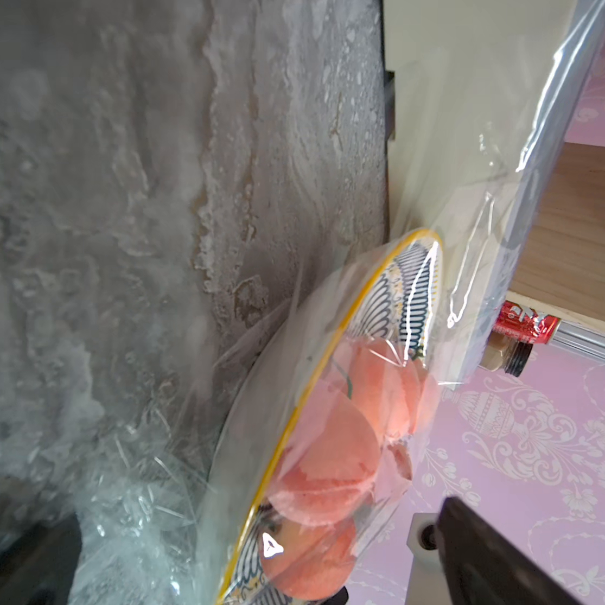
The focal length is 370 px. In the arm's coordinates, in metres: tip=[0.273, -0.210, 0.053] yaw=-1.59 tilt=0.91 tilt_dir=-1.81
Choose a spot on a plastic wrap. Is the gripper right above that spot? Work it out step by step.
Plastic wrap: pixel (138, 497)
Going straight down, the gripper lands at: (162, 432)
Gap right in the image: about -0.013 m
Gap up in the image: about -0.017 m
Image right, in the arm's axes = (cos(yaw), sin(yaw)) = (cos(-1.59), sin(-1.59)) = (-0.019, -1.000)
Image up, in the arm's axes = (-sin(yaw), cos(yaw)) = (1.000, -0.019)
Move = gap right * image right + gap up * image up = -0.013 * (-0.019, -1.000) + (-0.017) * (1.000, -0.019) = (-0.017, 0.013) m
Target = tip + move = (0.273, -0.210) + (-0.017, 0.013) = (0.256, -0.197) m
Length of the move = sqrt((-0.017)^2 + 0.013^2) = 0.021 m
Lined up (within 0.02 m)? 0.021 >= 0.02, so no
